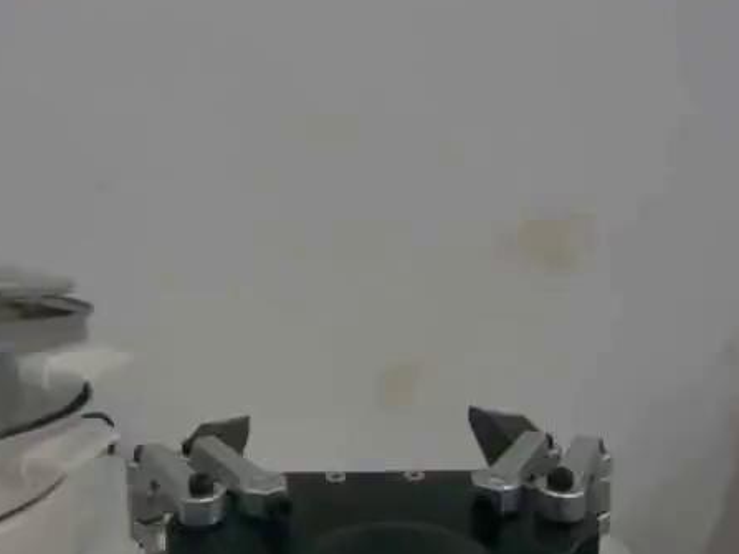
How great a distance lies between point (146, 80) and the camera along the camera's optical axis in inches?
25.64

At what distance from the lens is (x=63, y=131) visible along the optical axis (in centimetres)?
65.9

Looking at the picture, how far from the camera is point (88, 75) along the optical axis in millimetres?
656

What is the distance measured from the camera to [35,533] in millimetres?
357

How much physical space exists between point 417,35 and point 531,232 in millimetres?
265

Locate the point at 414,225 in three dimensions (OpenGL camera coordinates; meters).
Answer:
(0.051, 0.060, -0.643)

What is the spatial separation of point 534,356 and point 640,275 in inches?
5.98

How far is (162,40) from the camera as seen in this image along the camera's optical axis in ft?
2.13

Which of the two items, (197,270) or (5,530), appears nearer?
(5,530)

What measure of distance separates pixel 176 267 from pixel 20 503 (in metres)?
0.35

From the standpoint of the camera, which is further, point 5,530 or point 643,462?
point 643,462

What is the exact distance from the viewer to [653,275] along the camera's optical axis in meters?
0.64

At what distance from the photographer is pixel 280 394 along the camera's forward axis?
0.66 m

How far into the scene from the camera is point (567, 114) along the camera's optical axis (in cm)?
63.8

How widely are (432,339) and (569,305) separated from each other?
0.17 metres

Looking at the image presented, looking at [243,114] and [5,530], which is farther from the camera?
[243,114]

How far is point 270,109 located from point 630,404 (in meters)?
0.55

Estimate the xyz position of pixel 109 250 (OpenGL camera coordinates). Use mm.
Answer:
(-328, 33, -660)

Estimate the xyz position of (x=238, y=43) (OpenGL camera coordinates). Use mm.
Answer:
(-158, 279, -645)

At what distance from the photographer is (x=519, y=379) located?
25.48 inches

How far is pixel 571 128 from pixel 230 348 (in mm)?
479
